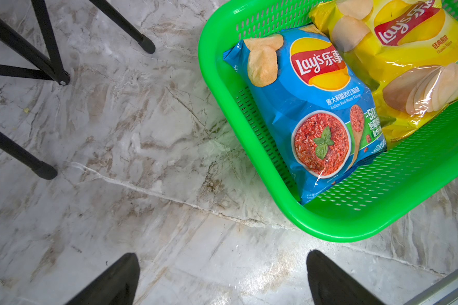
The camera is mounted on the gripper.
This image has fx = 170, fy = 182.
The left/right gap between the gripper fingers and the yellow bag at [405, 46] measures 21 centimetres right.
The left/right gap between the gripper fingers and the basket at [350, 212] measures 13 centimetres right.
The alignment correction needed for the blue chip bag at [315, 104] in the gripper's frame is 10 centimetres right and 5 centimetres up.
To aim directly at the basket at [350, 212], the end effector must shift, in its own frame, down.
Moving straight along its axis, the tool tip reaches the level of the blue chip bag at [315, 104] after 13 centimetres.
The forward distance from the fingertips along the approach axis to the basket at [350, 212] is 7 centimetres.
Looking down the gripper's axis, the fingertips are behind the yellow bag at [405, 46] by 17 centimetres.
